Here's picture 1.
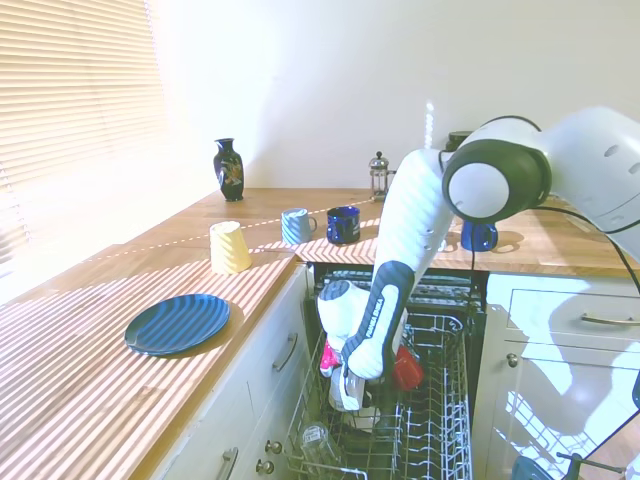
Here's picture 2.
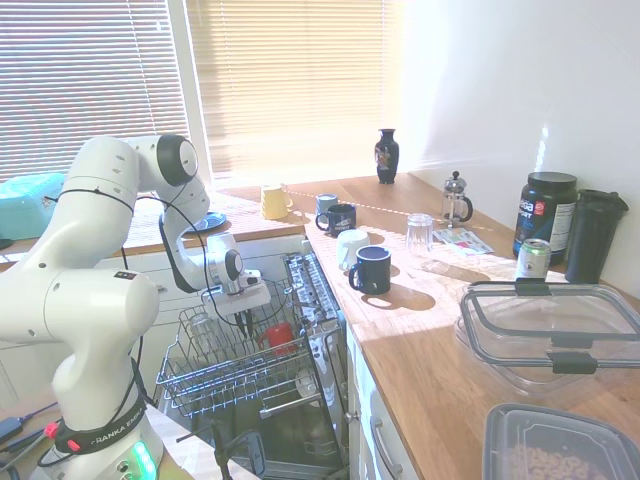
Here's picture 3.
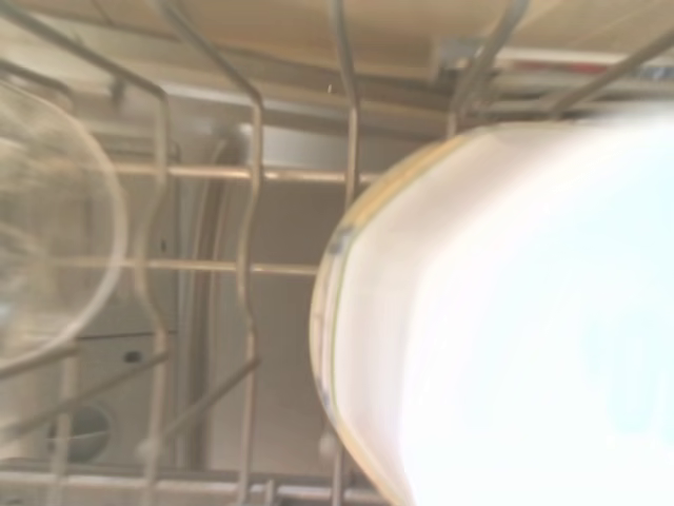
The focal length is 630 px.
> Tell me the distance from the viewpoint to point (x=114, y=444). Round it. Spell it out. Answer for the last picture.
thirty-four centimetres
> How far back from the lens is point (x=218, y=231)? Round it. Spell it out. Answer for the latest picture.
thirty-seven centimetres
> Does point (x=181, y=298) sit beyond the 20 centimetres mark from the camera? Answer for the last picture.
yes
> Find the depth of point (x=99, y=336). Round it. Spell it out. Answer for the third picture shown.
thirty-four centimetres
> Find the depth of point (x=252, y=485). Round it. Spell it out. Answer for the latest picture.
twenty-three centimetres
